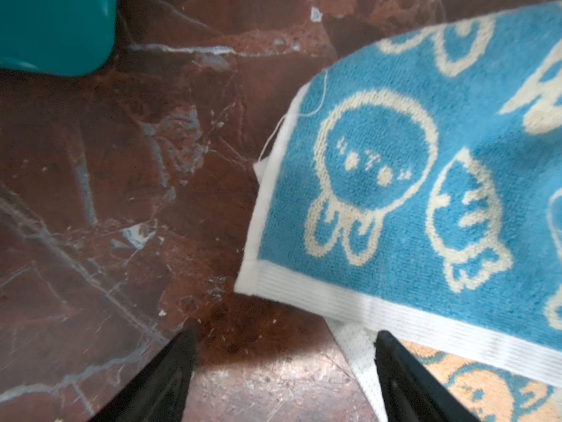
Query: I'd like the distance from the camera to the teal-blue bunny-patterned terry towel seen at <459, 164>. [centimeters] Tell me briefly.
Result: Close to 9 centimeters.
Query: Range to the spot at <339, 45>, in centimeters? Tell me briefly.
Result: 11 centimeters from the camera.
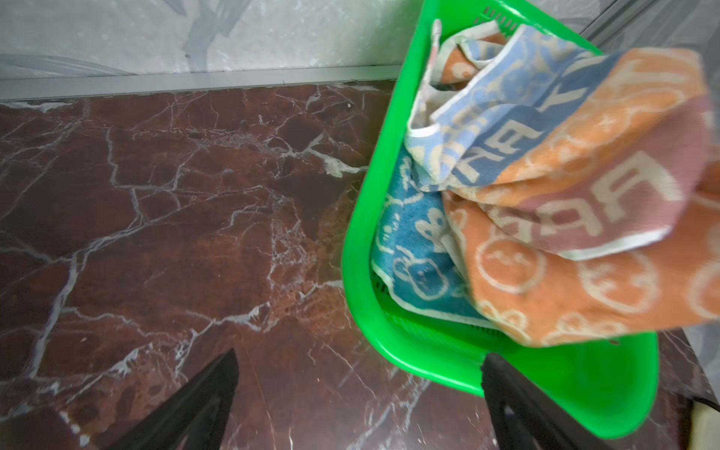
Query: I'd like the distance from the camera to the teal-blue towel seen at <416, 249>. [centimeters] Tell me briefly.
Result: Close to 26 centimeters.
Query: Range to the spot at <302, 417>, in centimeters? Tell me briefly.
Result: 21 centimeters from the camera.
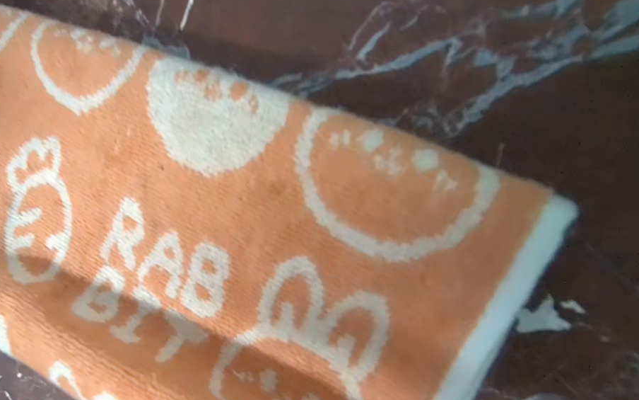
Query: I'd like the distance from the camera to the towel seen at <213, 254>. [centimeters] Tell me briefly.
Result: Close to 15 centimeters.
Query: Range to the spot at <105, 163>, in centimeters? Tell me briefly.
Result: 16 centimeters from the camera.
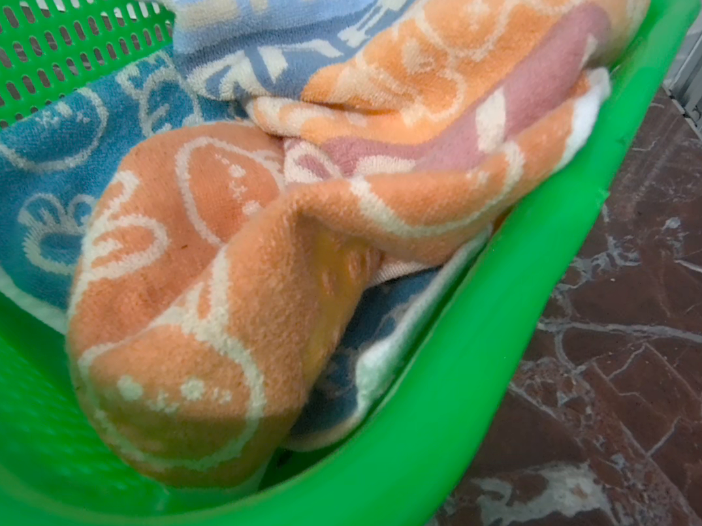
Query: I'd like the distance from the camera to the orange bunny towel seen at <237, 313>. [centimeters] Tell me briefly.
Result: Close to 12 centimeters.
Query: Range to the spot at <392, 95>, in centimeters? Tell me briefly.
Result: 18 centimeters from the camera.
